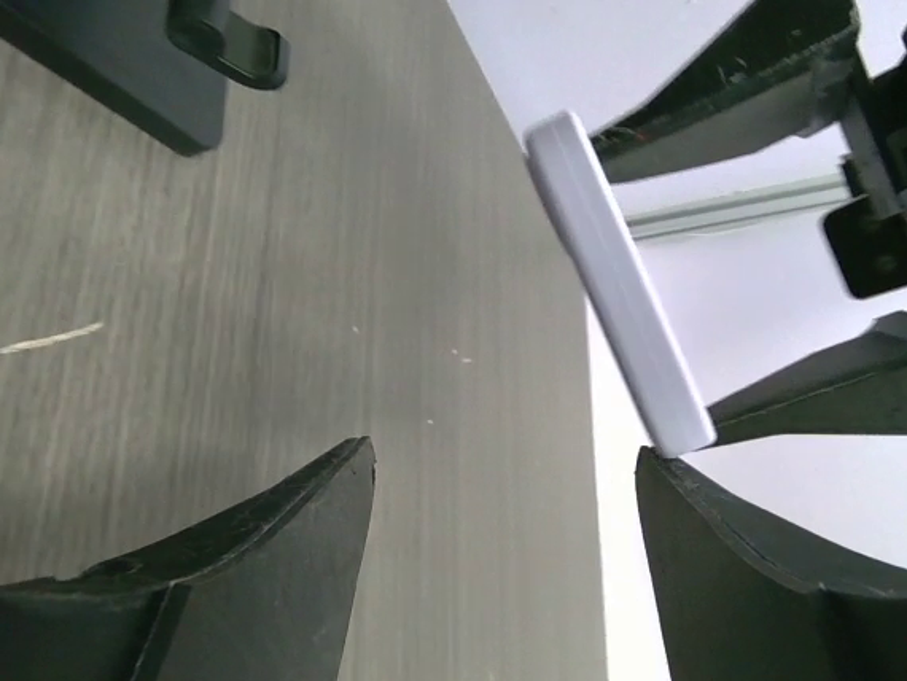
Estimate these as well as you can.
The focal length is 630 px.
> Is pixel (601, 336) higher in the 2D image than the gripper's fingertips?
Yes.
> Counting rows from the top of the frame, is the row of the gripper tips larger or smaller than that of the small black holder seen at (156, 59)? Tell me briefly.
The row number is larger for the gripper tips.
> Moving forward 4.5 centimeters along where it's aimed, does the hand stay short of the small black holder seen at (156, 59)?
yes
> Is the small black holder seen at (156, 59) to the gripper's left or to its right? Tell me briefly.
Hmm, left.
